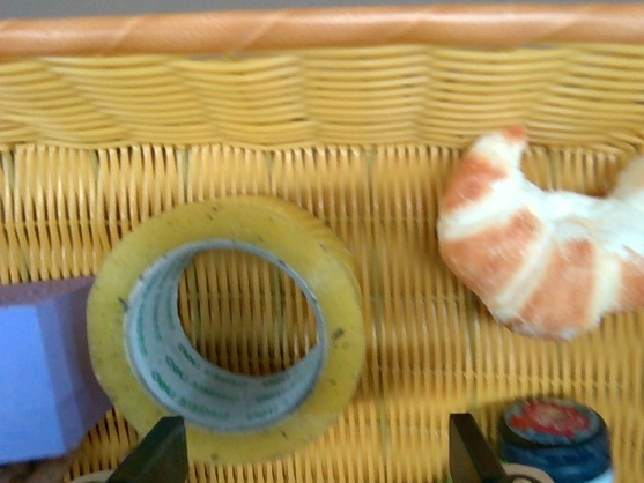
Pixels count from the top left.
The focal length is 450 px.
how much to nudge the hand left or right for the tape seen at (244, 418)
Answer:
Something like 1.3 in to the left.
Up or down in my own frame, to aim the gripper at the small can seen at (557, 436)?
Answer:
In the tool frame, the vertical direction toward the small can seen at (557, 436) is down.
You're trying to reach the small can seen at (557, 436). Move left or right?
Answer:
That's right.
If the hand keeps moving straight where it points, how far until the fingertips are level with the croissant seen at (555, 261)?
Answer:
Approximately 0.5 in.
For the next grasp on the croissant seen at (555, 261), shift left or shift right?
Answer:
Right, no doubt.
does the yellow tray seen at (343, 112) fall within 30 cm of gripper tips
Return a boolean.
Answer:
true
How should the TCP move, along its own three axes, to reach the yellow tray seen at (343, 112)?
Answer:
Shift 0.4 in to the right, 4.6 in up and 1.2 in forward.
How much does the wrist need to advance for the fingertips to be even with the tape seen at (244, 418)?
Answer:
1.2 in forward.
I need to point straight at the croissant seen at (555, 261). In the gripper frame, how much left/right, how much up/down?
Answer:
The in-plane displacement from the gripper axis to the croissant seen at (555, 261) amounts to 3.5 in to the right and 2.3 in up.
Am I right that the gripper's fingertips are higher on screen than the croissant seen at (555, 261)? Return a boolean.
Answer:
False.
